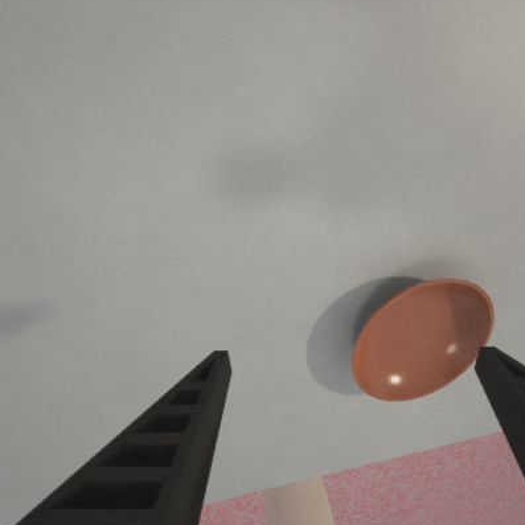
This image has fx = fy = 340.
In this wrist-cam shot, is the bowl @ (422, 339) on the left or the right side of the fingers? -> Right, as far as I can tell.
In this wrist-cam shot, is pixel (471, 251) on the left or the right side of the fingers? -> Right, as far as I can tell.
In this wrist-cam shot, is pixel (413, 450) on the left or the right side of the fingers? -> Right, as far as I can tell.
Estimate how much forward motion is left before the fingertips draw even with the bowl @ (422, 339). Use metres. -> About 0.14 metres.
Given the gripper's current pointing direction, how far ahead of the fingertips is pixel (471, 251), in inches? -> 6 inches.
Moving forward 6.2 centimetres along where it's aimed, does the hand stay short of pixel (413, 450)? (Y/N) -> Y.
